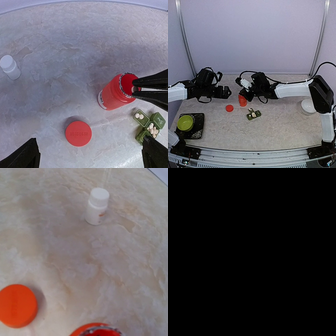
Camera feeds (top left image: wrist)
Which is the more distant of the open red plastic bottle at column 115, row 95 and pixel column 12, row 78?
Looks like pixel column 12, row 78.
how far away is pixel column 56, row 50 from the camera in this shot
Looks like 29.9 cm.
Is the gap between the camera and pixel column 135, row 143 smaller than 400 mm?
yes
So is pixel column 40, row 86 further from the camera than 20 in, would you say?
no
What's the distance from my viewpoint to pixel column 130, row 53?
Maybe 33.9 cm.
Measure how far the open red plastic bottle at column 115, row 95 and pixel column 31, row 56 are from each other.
roughly 21.7 cm
